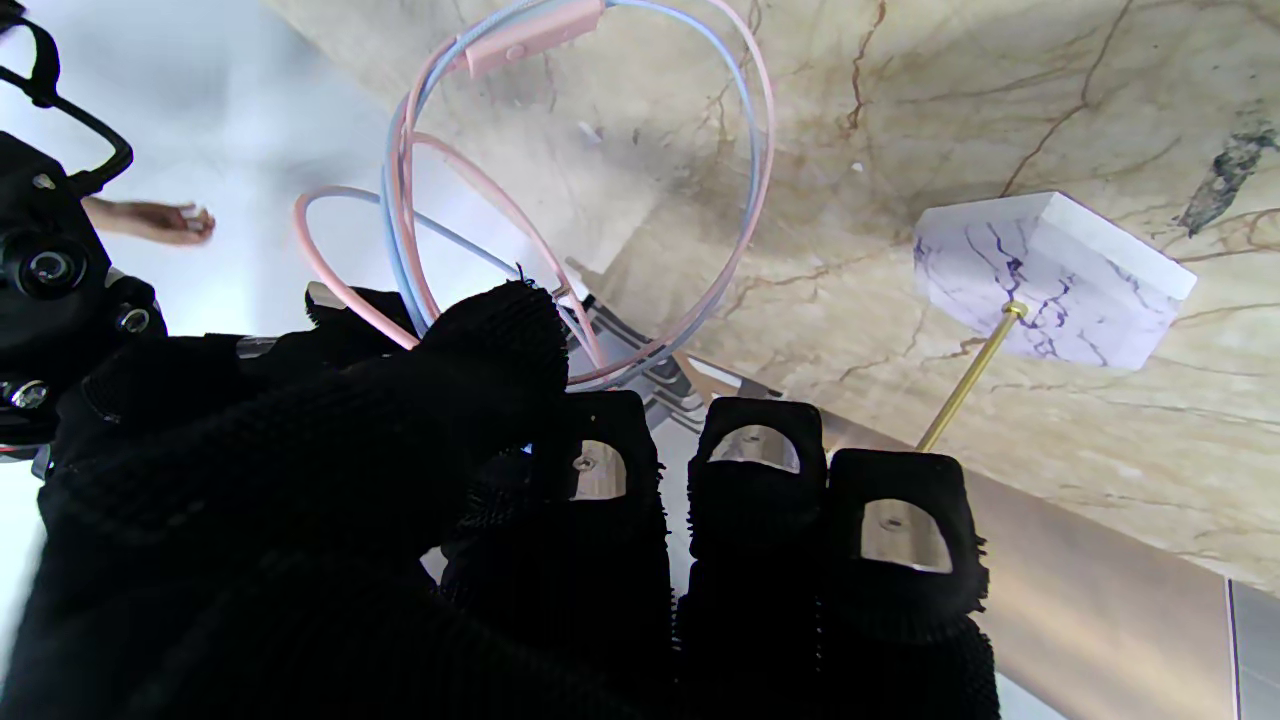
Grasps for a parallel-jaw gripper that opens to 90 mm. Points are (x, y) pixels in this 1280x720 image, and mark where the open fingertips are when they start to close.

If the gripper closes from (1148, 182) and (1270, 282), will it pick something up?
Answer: No

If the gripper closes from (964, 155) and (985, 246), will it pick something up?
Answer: No

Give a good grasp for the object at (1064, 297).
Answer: [[946, 345], [1015, 377]]

